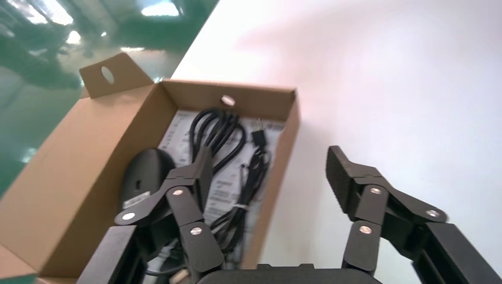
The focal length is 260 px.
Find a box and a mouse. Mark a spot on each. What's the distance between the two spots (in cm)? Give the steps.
Box: at (71, 177), depth ≈ 30.1 cm
Mouse: at (145, 171), depth ≈ 27.8 cm
Offset in the image plane ≈ 9.8 cm
Depth offset = 30.1 − 27.8 = 2.3 cm
Straight-line distance = √(offset in the image plane² + depth offset²) = √(9.8² + 2.3²) = 10.1 cm
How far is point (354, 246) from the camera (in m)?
0.08
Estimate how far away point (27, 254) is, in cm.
25.4
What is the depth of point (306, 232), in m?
0.24
